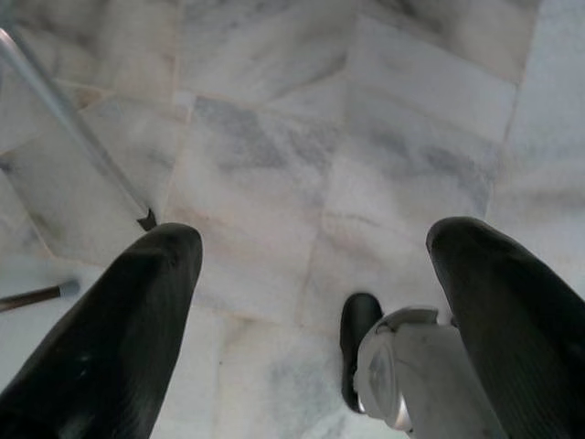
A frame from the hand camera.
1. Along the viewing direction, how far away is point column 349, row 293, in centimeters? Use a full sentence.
Point column 349, row 293 appears at a camera distance of 62.8 centimeters.
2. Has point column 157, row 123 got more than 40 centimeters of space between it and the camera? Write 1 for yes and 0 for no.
1
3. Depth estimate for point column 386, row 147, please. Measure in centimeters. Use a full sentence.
Point column 386, row 147 lies at roughly 64.8 centimeters from the camera.
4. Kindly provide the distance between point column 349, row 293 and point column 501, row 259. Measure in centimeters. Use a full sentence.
The distance from point column 349, row 293 to point column 501, row 259 is 56.7 centimeters.
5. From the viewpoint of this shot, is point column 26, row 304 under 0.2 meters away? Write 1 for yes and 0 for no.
0
